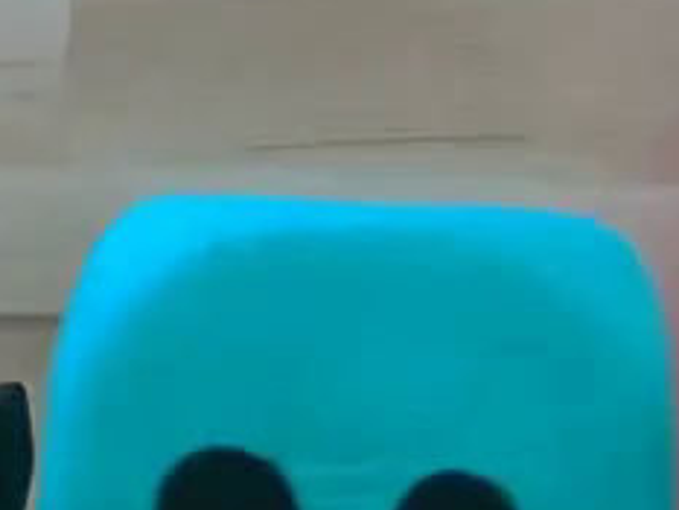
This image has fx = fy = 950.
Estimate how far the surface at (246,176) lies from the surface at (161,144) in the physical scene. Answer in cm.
1.9 cm
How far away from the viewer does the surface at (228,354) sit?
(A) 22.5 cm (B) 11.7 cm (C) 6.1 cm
(B) 11.7 cm
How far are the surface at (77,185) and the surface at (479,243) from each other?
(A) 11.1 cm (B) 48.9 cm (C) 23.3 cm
(A) 11.1 cm
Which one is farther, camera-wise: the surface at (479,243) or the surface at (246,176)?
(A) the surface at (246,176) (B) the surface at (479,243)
(A) the surface at (246,176)
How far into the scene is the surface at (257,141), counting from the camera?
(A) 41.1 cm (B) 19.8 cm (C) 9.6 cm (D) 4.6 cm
(B) 19.8 cm
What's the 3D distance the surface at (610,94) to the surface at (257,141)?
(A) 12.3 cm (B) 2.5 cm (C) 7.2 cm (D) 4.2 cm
(C) 7.2 cm
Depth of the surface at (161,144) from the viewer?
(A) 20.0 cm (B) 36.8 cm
(A) 20.0 cm
